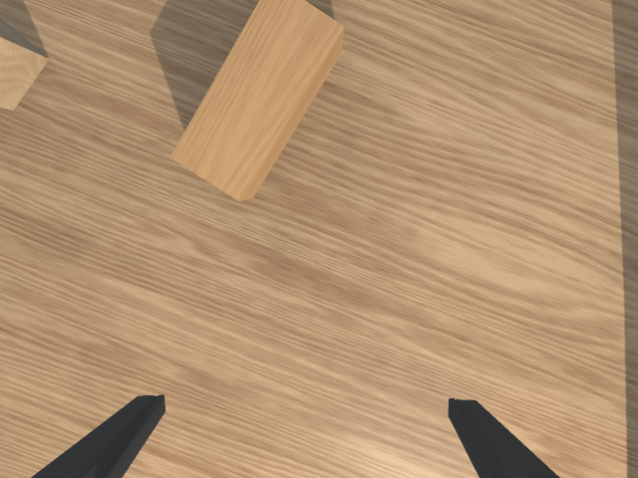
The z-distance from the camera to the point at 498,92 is twenty centimetres.
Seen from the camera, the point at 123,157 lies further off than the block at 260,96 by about four centimetres.
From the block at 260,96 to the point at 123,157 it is nine centimetres.
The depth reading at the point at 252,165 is eighteen centimetres.
